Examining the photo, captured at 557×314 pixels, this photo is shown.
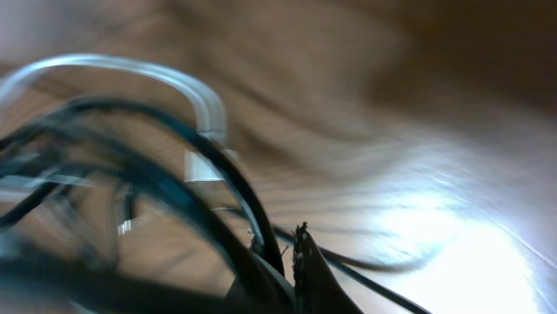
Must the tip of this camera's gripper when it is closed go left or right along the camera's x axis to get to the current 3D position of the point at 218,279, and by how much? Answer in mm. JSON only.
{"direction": "left", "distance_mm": 51}

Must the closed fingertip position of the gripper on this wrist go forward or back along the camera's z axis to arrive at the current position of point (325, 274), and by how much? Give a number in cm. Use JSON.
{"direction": "back", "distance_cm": 2.7}

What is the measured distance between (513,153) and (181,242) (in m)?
0.255

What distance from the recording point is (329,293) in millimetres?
61

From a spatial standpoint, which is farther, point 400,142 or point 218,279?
point 218,279

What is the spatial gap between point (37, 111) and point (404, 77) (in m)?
0.471

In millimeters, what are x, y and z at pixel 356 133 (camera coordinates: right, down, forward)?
(42, -11, 147)

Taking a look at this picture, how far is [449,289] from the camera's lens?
13.9 cm

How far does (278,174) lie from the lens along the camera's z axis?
0.597ft

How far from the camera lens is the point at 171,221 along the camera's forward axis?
0.268 meters

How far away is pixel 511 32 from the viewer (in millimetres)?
104

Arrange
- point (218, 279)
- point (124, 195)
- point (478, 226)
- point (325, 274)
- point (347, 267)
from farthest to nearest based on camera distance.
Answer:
point (124, 195) > point (218, 279) > point (347, 267) > point (478, 226) > point (325, 274)

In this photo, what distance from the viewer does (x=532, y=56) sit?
103 millimetres

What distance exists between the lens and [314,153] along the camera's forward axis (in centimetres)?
16.3

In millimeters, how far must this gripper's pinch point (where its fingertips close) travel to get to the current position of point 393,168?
80

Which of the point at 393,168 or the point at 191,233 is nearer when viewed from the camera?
the point at 393,168

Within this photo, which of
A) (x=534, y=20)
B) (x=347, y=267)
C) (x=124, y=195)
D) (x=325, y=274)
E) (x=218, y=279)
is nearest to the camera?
(x=325, y=274)

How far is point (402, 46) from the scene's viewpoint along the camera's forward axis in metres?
0.125

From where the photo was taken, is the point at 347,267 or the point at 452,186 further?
the point at 347,267

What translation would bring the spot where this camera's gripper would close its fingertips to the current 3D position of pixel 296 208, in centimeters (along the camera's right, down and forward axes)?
(1.3, -0.2, 8.6)

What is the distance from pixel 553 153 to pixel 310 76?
10.7 centimetres

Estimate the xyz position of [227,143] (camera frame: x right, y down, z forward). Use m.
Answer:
(-0.034, -0.009, 0.200)

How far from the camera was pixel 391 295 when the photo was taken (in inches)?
6.23

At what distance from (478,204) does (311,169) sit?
0.271 ft

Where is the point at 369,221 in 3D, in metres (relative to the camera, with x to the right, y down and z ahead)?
(0.051, 0.036, 0.155)

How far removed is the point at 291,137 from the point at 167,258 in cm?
20.7

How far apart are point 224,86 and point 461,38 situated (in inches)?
5.27
